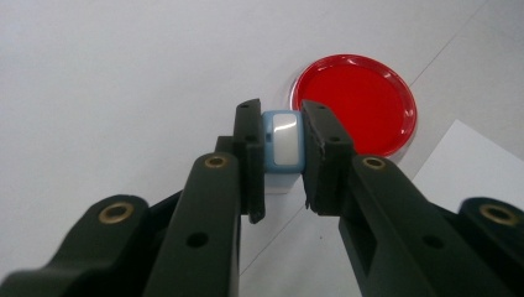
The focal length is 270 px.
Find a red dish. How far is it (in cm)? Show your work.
Pixel: (346, 82)
Opposite edges: (308, 67), (410, 135)
Apparent size = sqrt((410 - 308)**2 + (135 - 67)**2) = 123 px
Physical size ~ 7.4 cm
Depth = focal length * physical size / apparent size = 270 * 7.4 / 123 = 16.2 cm
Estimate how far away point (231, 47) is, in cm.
19.6
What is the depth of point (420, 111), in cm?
17.9
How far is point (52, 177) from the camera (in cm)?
15.4
